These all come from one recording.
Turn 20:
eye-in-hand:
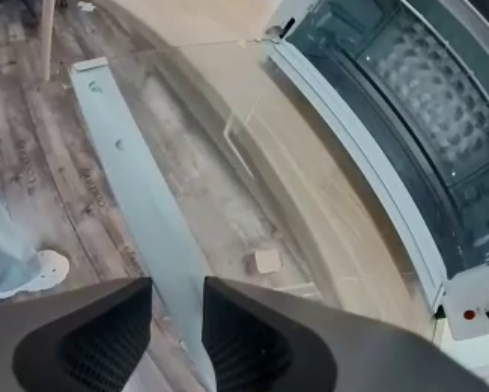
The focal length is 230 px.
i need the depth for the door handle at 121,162 11.7 centimetres
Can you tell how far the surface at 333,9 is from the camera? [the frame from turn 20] 22.7 centimetres
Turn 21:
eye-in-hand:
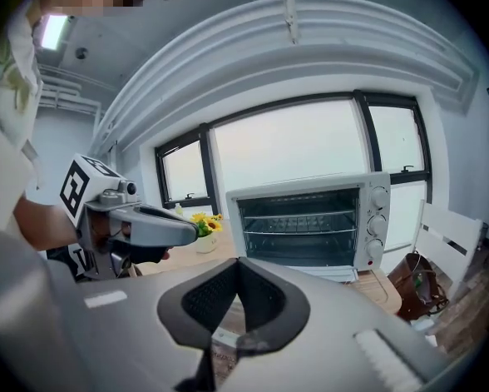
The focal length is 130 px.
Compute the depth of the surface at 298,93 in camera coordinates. 94.1 centimetres
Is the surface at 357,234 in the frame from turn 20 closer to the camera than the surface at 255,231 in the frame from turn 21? yes
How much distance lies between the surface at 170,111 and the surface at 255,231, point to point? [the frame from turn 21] 152.5 centimetres
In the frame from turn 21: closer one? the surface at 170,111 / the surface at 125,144 the surface at 170,111
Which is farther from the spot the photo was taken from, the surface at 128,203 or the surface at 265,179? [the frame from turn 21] the surface at 265,179
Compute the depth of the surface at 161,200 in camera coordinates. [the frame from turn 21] 166.2 centimetres
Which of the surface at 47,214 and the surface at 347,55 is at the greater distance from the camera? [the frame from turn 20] the surface at 47,214
